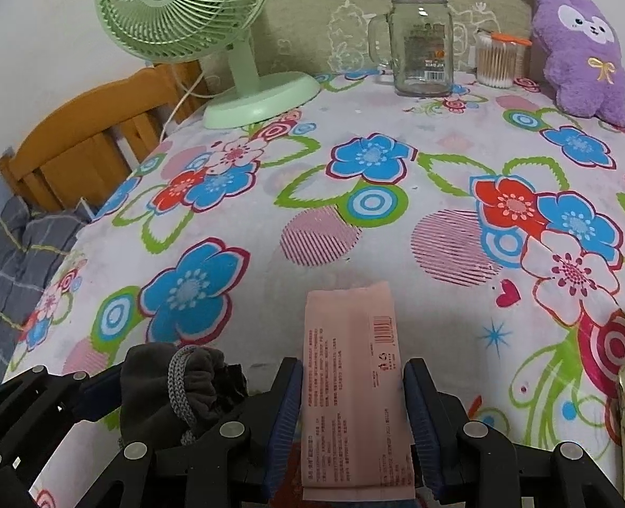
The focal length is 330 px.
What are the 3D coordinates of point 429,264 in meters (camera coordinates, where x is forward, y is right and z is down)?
(0.175, 0.065, 0.005)

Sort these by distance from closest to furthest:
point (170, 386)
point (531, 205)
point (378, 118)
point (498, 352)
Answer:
1. point (170, 386)
2. point (498, 352)
3. point (531, 205)
4. point (378, 118)

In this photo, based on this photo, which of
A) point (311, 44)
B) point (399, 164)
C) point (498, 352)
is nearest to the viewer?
point (498, 352)

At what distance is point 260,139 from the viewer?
340 millimetres

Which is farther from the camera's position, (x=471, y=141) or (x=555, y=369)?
(x=471, y=141)

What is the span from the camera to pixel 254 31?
0.446 metres

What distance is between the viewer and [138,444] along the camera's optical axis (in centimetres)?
6.5

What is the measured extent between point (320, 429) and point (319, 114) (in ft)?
1.102

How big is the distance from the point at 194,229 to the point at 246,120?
0.197 meters

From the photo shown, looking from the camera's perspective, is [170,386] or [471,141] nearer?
[170,386]

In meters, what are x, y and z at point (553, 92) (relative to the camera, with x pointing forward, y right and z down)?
(0.332, 0.331, -0.246)

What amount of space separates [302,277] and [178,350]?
0.086 meters

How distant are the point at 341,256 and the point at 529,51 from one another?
45.8cm

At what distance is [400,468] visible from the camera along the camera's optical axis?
0.283 feet

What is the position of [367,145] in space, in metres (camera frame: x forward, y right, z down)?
(0.279, 0.047, -0.098)

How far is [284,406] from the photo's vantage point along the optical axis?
0.285ft

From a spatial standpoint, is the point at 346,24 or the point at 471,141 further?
the point at 346,24

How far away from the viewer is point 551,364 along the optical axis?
0.385 feet

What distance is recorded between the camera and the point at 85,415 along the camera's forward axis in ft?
0.336

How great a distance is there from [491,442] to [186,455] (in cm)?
7.8

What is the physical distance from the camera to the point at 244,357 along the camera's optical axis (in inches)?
6.35

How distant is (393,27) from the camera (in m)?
0.301

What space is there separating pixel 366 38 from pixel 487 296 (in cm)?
45.2
